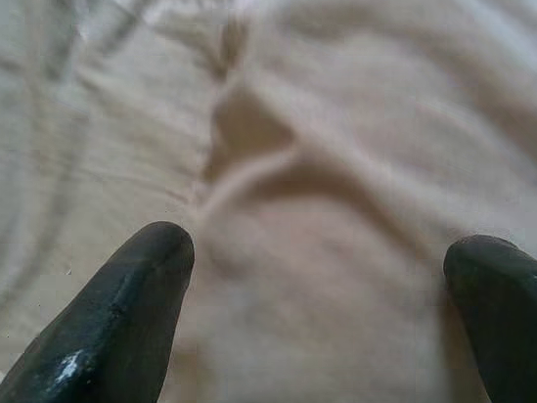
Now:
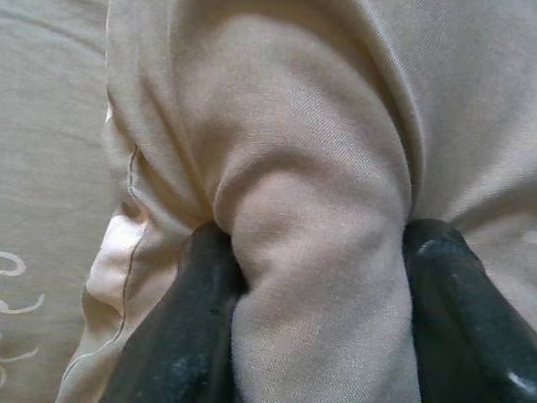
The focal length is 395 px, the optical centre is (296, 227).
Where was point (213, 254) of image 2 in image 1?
on the gripper
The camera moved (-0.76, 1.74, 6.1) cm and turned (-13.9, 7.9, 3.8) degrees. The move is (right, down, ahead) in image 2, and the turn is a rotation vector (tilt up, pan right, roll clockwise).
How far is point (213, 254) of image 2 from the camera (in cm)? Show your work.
Match in image 1: it moves with the camera, so can't triangulate
Estimated depth: about 7.4 cm
